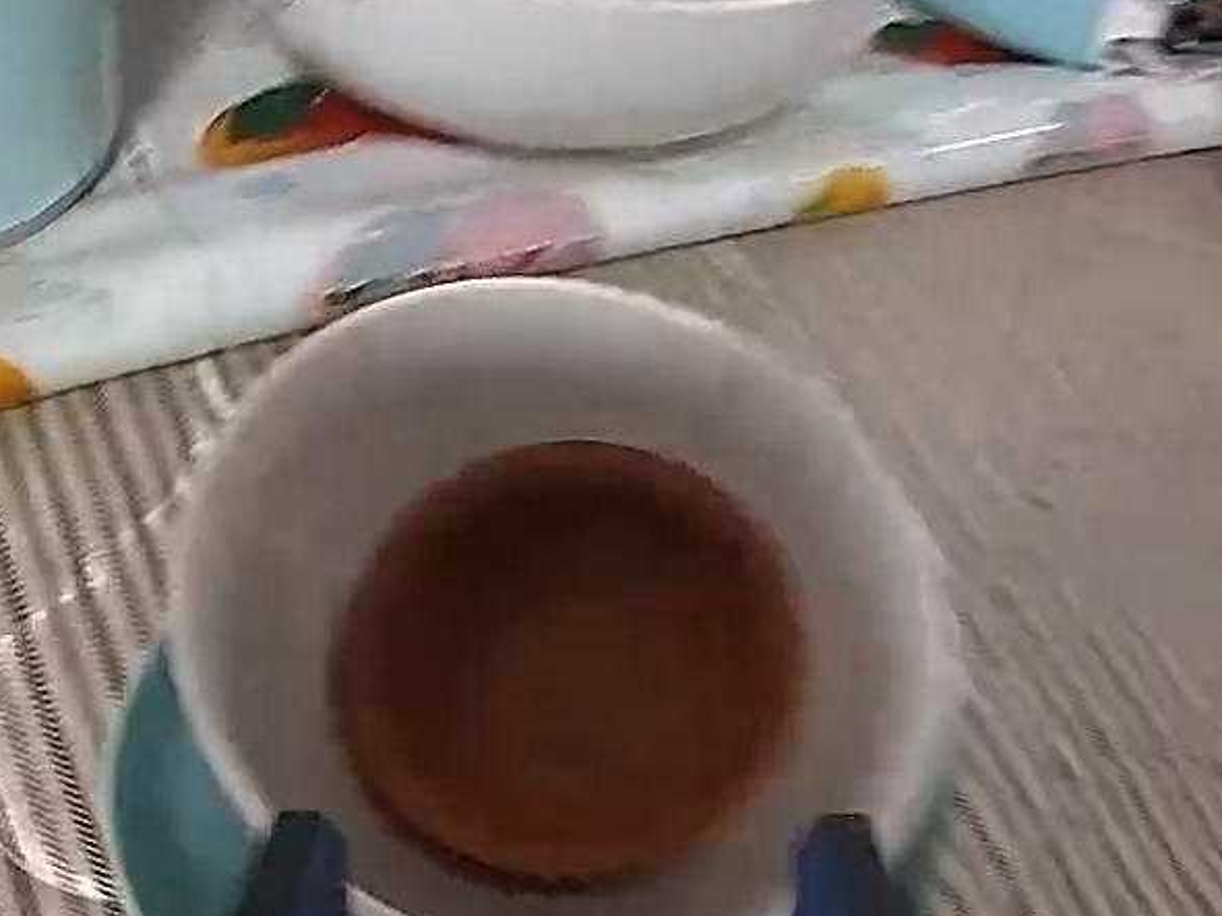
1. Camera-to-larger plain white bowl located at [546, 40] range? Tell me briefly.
Approximately 27.6 cm.
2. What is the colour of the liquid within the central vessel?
Reddish-brown
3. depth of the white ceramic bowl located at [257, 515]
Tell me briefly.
It's 19.3 cm away.
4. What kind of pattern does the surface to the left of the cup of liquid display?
Striped lines
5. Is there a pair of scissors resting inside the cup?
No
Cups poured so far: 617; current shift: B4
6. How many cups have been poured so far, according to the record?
617 cups
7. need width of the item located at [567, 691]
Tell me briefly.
Close to 7.1 cm.
